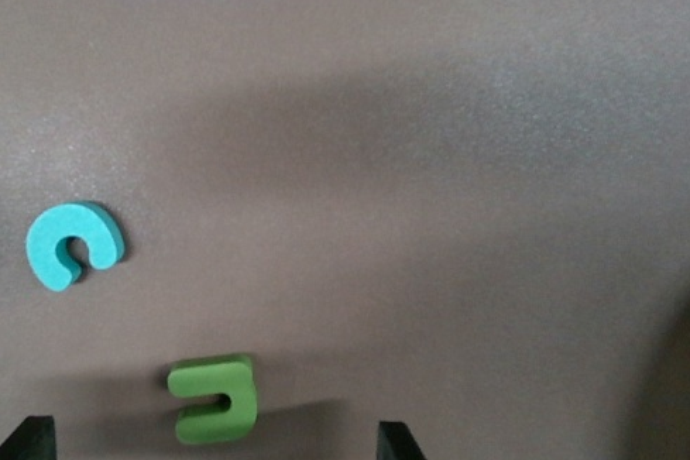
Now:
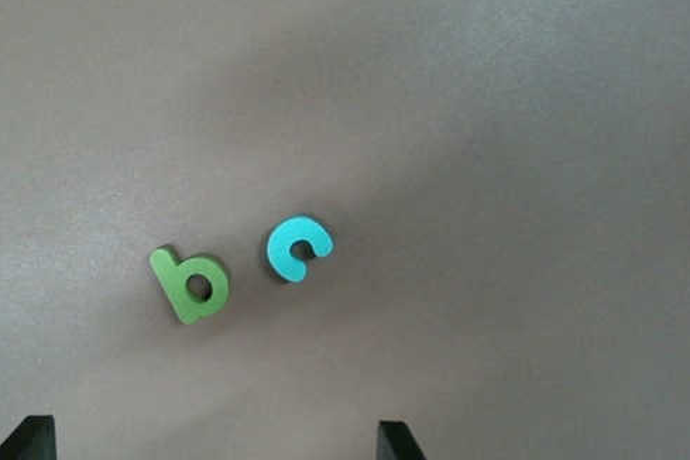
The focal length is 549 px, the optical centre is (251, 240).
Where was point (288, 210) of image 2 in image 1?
[83, 192]
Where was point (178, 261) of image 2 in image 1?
out of view
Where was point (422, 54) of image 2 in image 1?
[326, 44]
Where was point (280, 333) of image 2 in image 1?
[22, 350]
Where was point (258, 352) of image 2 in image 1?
out of view
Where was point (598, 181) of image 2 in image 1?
[502, 295]
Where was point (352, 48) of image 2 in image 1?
[233, 2]
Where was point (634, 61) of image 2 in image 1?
[599, 155]
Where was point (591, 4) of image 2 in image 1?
[571, 60]
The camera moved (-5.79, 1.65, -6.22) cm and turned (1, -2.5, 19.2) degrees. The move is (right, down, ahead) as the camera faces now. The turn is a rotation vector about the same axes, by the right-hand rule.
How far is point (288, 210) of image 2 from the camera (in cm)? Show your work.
In image 1: (83, 192)
Lens distortion: small
Corrected for the turn = (83, 192) rotated by (-1, 2.5, -19.2) degrees = (104, 255)
Parallax in x = 104 - 288 = -184 px
Pixels from centre = 104 - 251 = -147 px
Depth = (focal length · move right - pixels from centre · move ahead) / parallax = (549 · (-5.79) - (-147) · (-6.22)) / (-184) = (-3178.71 - 914.34) / (-184) = -4093.05 / (-184) = 22.2 cm
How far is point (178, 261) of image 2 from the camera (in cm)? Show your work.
In image 1: out of view, so can't triangulate
Estimated depth ≈ 22.0 cm
